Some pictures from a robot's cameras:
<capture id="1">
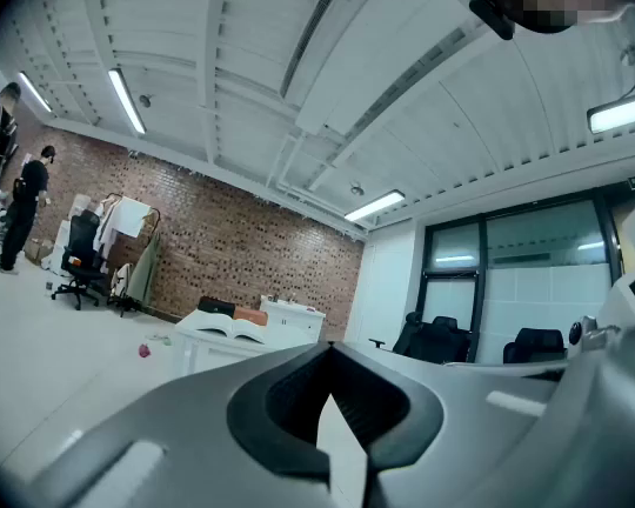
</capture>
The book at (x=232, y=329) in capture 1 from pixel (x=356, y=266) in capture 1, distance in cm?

They're about 316 cm apart.

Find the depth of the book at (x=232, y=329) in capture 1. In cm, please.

Roughly 82 cm.

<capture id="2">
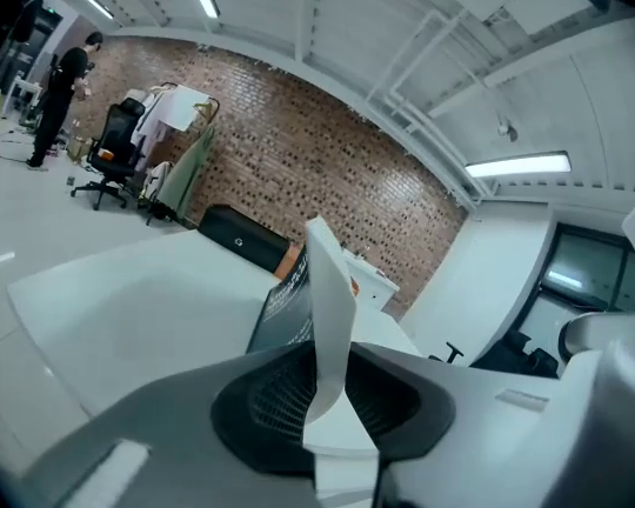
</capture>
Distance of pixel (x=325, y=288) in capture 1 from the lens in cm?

334 cm, roughly.

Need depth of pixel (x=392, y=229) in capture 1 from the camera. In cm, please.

It's roughly 317 cm from the lens.

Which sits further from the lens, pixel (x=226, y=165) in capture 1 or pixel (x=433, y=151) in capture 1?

pixel (x=226, y=165) in capture 1

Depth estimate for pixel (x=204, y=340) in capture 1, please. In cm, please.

70 cm, roughly.

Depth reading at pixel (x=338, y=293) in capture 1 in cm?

About 345 cm from the camera.

